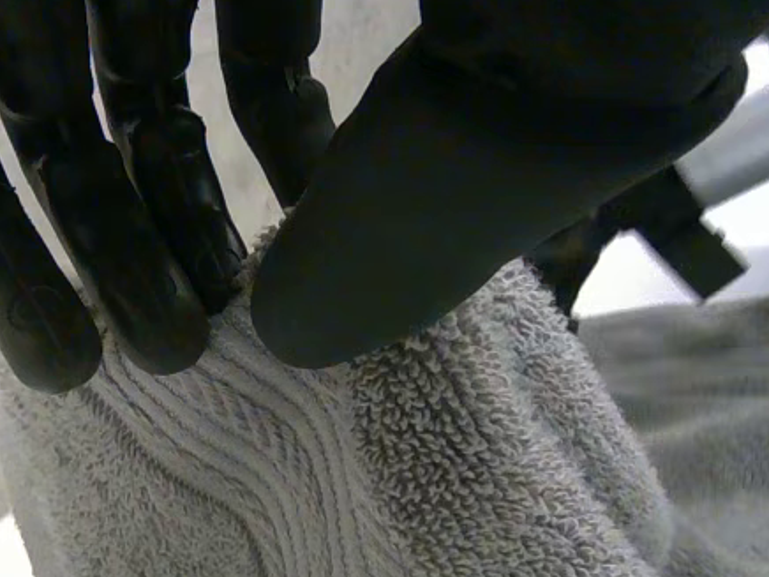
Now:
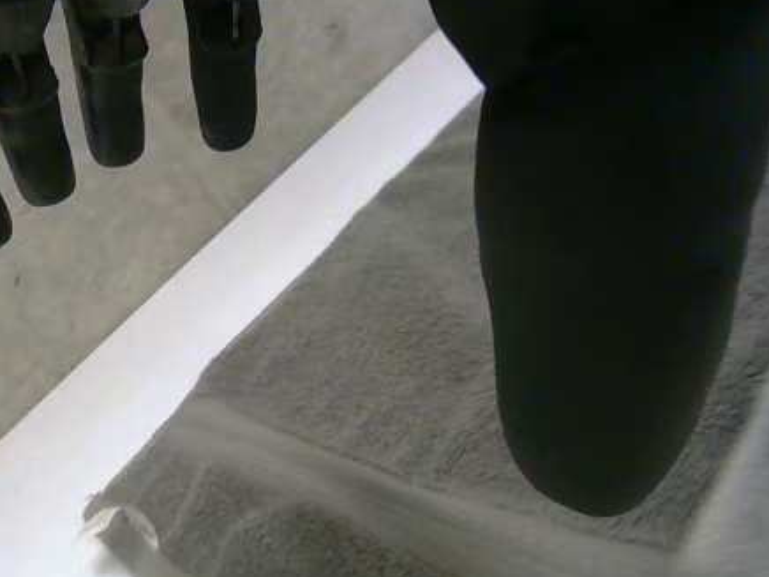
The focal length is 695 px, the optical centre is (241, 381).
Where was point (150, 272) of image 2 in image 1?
out of view
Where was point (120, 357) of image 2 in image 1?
out of view
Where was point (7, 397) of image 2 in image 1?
out of view
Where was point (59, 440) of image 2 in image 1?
out of view
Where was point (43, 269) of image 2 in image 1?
out of view
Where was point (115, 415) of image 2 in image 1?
out of view
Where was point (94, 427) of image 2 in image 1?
out of view
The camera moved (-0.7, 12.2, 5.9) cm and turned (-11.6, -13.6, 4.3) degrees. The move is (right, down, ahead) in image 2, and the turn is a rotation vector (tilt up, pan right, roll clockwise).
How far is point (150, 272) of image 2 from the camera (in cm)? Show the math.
In image 1: out of view, so can't triangulate
Depth by eye ≈ 70.2 cm
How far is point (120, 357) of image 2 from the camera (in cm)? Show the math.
In image 1: out of view, so can't triangulate
Depth by eye ≈ 63.6 cm
